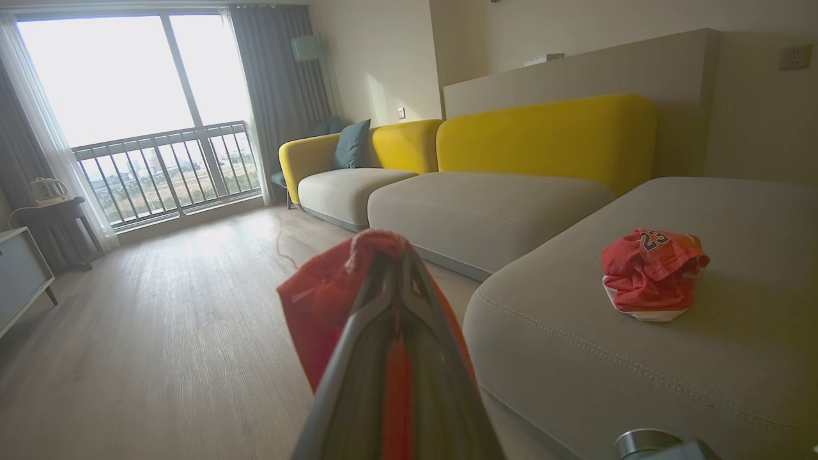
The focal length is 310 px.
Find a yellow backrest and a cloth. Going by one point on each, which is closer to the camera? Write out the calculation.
Yellow backrest: at (580, 138), depth ≈ 129.7 cm
Cloth: at (654, 260), depth ≈ 46.0 cm
Depths: 46.0 < 129.7
Answer: cloth
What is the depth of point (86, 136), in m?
2.566
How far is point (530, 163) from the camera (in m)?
1.508
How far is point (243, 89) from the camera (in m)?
3.146
